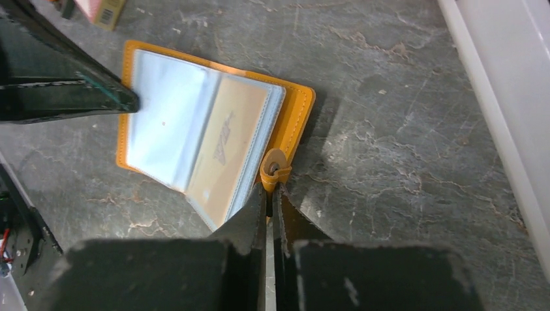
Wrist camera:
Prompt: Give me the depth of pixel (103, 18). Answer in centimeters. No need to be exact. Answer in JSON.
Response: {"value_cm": 28}

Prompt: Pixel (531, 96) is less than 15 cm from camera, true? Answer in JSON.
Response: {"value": true}

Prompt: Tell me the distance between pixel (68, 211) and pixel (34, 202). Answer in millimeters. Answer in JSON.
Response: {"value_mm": 103}

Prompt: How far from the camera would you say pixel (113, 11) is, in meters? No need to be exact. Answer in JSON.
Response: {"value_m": 0.28}

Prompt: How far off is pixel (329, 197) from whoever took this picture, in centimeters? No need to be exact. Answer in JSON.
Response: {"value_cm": 16}

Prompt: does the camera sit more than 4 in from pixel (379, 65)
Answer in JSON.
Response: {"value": true}

